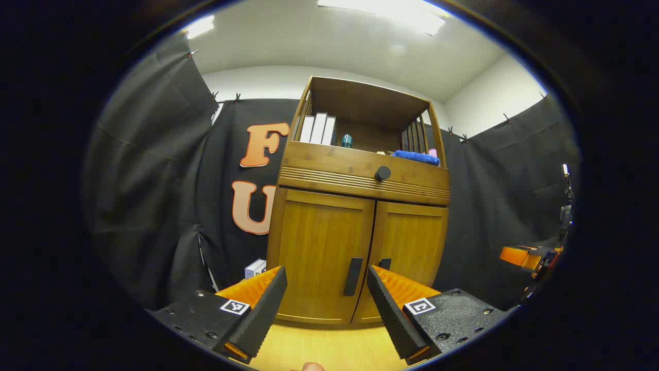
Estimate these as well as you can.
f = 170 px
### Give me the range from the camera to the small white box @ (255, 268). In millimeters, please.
523 mm

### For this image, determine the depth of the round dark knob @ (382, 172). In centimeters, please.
42.0 cm

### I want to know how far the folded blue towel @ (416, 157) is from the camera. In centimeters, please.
50.5 cm

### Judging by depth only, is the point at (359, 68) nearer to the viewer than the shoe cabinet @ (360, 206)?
no

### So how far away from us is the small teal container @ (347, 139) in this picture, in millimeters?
732 mm

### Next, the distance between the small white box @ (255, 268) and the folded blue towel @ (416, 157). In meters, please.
0.754 m

